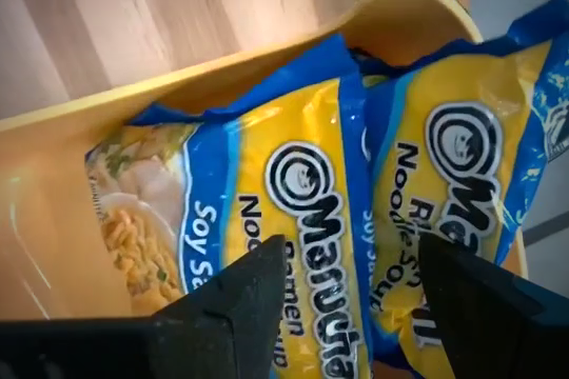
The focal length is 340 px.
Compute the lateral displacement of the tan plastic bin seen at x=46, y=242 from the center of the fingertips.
0.138 metres left

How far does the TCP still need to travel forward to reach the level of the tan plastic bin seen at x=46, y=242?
0.039 metres

